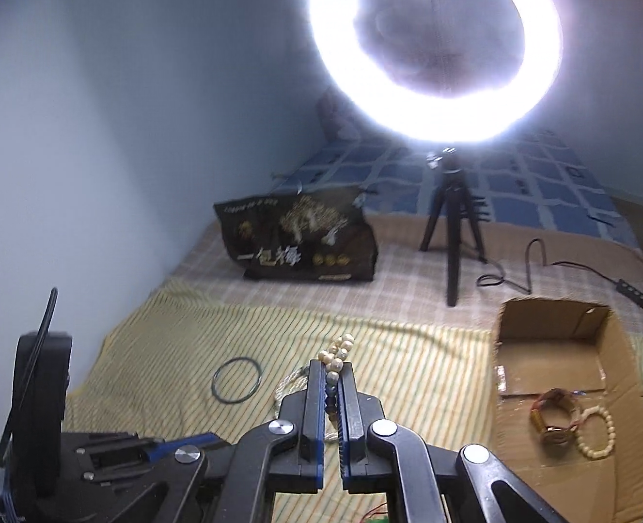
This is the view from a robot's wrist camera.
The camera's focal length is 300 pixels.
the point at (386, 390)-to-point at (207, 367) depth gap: 7.5 centimetres.
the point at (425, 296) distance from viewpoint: 39.4 centimetres.
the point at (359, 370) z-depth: 32.5 centimetres.
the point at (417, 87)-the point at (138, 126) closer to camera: The point at (417, 87).
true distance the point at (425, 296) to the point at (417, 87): 27.0 centimetres.
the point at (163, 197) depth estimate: 55.9 centimetres.
